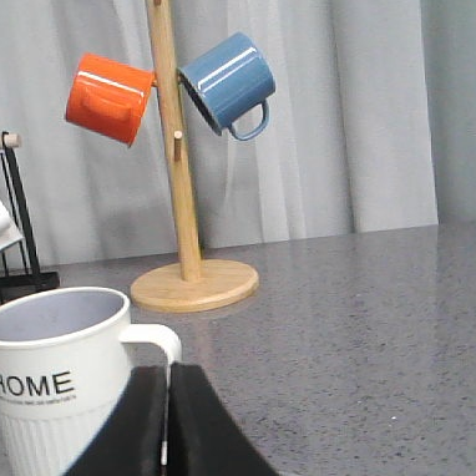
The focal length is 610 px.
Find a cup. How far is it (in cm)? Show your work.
Location: (227, 82)
Edge pixels: (201, 112), (270, 68)
Apparent span = sqrt((270 - 201)^2 + (112 - 68)^2) = 82 px
True span: about 7.4 cm
Distance = focal length * true span / apparent span = 610 * 7.4 / 82 = 55.0 cm
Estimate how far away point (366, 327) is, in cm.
49.7
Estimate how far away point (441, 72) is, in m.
0.708
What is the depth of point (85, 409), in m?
0.310
